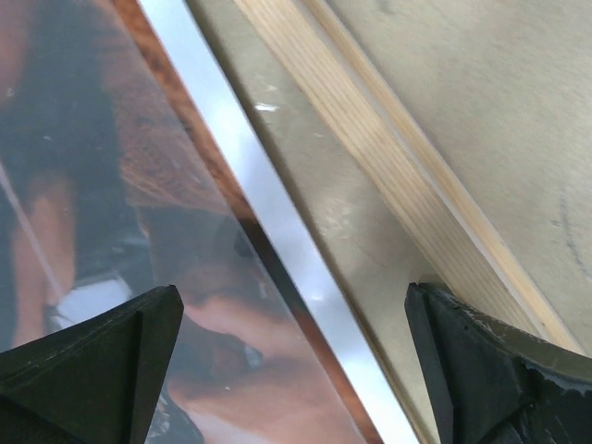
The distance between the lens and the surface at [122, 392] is 10.6 cm.
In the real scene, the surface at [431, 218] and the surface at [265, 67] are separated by 8.0 cm, point to point.
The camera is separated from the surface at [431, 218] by 13.8 cm.
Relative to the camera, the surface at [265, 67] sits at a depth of 14.2 cm.
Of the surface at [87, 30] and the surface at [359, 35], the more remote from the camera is the surface at [87, 30].
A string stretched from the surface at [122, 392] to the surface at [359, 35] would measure 12.7 cm.
